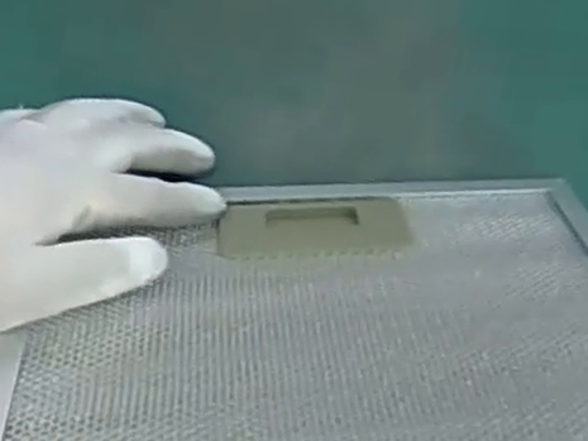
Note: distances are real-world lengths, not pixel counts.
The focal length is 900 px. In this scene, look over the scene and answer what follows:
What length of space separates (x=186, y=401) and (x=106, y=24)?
0.22m

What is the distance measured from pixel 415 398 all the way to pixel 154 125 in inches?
7.30

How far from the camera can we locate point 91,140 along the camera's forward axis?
0.39 m

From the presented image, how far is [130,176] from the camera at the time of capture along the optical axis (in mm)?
388

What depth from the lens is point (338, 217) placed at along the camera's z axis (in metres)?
0.42

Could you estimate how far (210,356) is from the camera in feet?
1.11

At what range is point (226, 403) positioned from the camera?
31.8 cm

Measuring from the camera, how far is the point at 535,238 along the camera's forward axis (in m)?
0.40

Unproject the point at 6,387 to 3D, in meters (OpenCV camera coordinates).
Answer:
(-0.101, 0.060, 0.322)

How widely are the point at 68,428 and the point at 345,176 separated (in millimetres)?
205

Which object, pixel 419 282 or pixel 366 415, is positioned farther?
pixel 419 282

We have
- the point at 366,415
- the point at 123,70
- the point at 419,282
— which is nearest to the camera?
the point at 366,415

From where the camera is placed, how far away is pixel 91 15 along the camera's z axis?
1.495ft

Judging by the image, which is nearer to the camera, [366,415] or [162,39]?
[366,415]

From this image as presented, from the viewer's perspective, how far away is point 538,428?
29.4 cm

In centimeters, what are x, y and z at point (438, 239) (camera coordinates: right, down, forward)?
(6.6, 0.9, 40.0)

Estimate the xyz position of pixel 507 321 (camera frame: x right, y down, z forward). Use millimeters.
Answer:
(85, 40, 348)

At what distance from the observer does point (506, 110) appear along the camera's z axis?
459 millimetres

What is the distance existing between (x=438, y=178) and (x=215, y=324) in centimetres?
15.9

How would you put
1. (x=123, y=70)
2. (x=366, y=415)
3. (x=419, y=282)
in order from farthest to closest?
(x=123, y=70) > (x=419, y=282) > (x=366, y=415)

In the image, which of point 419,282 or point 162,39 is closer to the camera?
point 419,282

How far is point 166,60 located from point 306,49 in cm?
7.0

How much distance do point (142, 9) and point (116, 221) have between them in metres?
0.14
